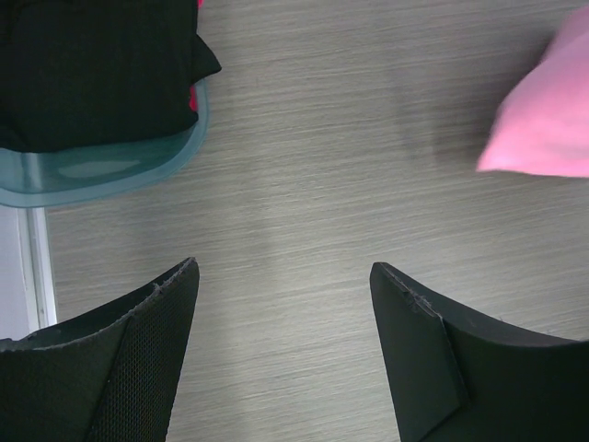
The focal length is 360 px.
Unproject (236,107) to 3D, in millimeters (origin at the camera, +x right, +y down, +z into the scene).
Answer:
(-71, -141, 439)

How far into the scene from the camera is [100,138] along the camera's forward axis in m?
0.379

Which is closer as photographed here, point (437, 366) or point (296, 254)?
point (437, 366)

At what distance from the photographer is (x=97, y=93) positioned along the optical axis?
1.204ft

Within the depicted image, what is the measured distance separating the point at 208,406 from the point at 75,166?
31.7 centimetres

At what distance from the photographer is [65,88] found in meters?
0.367

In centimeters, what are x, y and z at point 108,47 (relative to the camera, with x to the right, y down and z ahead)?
(-18.8, -17.7, 36.0)

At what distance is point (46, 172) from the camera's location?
415 millimetres

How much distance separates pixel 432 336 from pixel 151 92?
357 mm

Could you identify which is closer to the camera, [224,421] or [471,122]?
[224,421]

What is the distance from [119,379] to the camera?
0.079m

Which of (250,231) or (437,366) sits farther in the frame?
(250,231)

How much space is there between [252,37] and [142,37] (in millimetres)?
147

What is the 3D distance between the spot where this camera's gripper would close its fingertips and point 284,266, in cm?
28.2

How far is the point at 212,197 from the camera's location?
0.429 m

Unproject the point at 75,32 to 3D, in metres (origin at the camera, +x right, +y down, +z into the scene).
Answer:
(-0.224, -0.193, 0.363)

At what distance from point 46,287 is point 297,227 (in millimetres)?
298

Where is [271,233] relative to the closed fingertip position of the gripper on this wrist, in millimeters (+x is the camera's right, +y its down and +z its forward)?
(-26, -6, 281)

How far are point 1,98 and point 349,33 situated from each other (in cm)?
39.8

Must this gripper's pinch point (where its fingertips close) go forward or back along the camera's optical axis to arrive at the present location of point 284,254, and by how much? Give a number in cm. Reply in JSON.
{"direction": "forward", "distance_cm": 28.1}

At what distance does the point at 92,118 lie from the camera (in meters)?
0.372

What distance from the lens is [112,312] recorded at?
9.0 centimetres

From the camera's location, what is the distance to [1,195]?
34.3cm

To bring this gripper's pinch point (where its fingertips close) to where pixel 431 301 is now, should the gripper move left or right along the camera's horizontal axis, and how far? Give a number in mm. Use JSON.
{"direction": "right", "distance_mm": 41}

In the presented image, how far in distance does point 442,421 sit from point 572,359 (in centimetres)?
4.6
